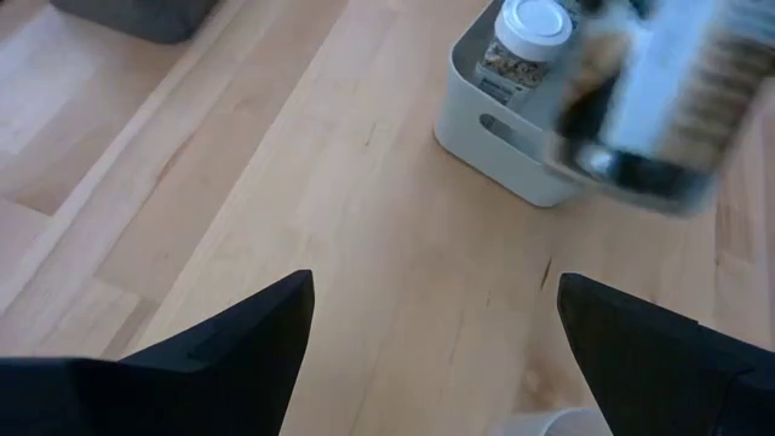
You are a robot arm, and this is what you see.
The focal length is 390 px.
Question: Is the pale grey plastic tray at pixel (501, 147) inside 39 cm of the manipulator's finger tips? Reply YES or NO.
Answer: YES

